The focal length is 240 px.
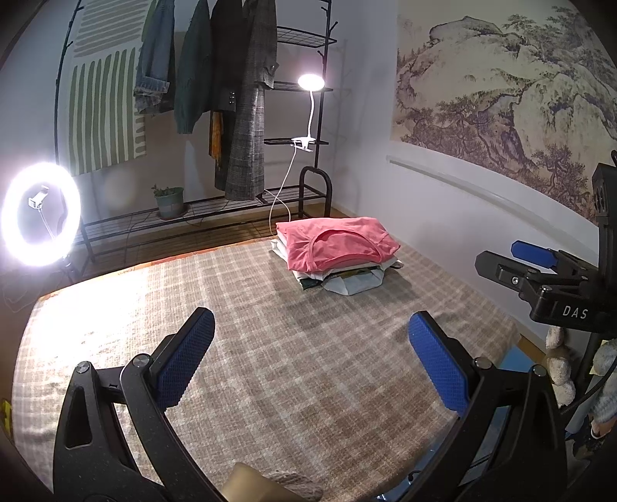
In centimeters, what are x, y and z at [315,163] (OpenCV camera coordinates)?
(3.5, -46.3, 131.4)

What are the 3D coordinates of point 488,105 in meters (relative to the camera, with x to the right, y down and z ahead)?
(0.743, -0.578, 0.650)

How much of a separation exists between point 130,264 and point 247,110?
0.92 m

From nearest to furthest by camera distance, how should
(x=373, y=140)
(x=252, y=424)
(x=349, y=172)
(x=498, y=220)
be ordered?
(x=252, y=424), (x=498, y=220), (x=373, y=140), (x=349, y=172)

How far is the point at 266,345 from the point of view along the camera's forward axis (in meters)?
0.36

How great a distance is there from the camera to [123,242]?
3.612 ft

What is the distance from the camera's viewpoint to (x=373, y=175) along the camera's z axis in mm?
1400

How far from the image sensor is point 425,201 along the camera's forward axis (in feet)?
3.65

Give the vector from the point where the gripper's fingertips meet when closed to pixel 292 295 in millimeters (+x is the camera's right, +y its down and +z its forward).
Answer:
(-34, 68, 337)

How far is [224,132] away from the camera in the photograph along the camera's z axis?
87.6 cm

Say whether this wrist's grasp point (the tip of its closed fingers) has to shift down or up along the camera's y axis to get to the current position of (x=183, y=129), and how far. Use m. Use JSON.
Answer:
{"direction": "up", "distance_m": 0.437}

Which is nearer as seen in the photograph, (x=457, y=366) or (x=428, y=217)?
(x=457, y=366)

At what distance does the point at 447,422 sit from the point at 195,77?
3.580 feet

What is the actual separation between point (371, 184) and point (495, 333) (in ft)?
3.96

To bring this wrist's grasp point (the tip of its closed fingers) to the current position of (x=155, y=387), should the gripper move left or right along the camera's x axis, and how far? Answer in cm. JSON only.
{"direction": "left", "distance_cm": 5.1}

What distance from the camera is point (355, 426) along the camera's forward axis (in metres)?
0.24

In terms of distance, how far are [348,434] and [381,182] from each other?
1.34 meters

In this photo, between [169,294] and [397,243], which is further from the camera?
[397,243]

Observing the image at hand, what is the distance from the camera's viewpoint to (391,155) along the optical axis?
122.0cm

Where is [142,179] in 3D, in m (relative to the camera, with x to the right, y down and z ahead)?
(-0.991, -0.384, 1.127)

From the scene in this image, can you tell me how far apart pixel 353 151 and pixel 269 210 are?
69.6 centimetres

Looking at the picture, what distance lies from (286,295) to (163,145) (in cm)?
122.7

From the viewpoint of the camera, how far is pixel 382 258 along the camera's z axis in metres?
0.51

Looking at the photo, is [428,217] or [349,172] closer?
[428,217]

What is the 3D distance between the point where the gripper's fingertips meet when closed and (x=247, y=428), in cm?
23.5

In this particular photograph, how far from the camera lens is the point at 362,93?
4.160 ft

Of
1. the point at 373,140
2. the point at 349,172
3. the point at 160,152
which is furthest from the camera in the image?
the point at 349,172
